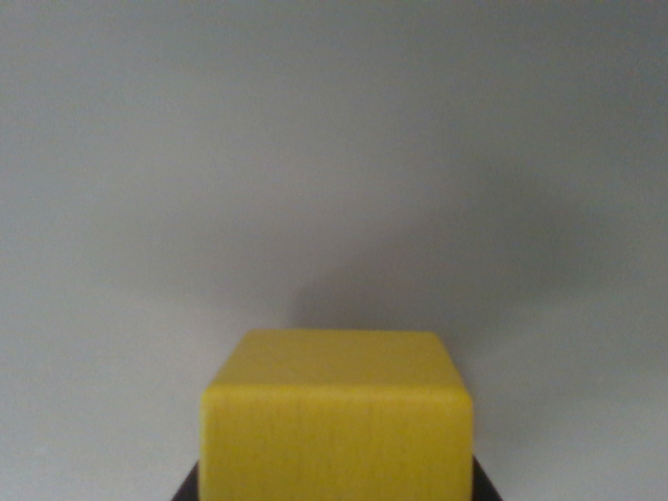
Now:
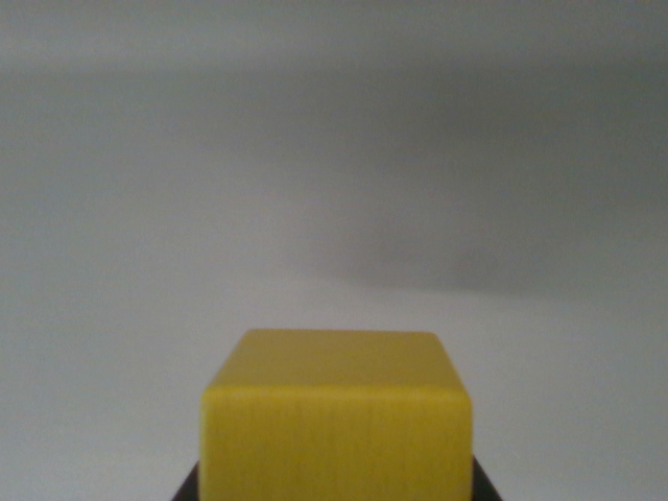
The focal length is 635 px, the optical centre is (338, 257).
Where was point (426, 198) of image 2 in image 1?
[460, 134]
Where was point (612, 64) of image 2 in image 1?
out of view
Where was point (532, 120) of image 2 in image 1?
[617, 17]
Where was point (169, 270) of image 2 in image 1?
[92, 240]
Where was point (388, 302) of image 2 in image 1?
[405, 284]
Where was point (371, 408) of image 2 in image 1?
moved
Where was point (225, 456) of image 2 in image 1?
moved
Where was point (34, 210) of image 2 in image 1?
out of view
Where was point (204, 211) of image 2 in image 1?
[140, 154]
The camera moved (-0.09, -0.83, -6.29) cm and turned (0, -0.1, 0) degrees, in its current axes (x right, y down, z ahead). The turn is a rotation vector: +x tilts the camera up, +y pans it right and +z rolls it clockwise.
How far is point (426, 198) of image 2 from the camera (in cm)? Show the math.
Match in image 1: (460, 134)
Lens distortion: small
Corrected for the turn = (460, 134) rotated by (0, 0.1, 0) degrees = (461, 134)
Shift in y = 134 - 198 = -64 px
Pixels from centre = 134 - 257 = -123 px
Depth = (focal length * move down - pixels from centre * move ahead) / shift = (635 * (-0.83) - (-123) * (-6.29)) / (-64) = (-527.05 - 773.67) / (-64) = -1300.72 / (-64) = 20.3 cm
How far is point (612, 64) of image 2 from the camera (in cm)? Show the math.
Match in image 1: out of view, so can't triangulate
Estimated depth ~ 19.7 cm
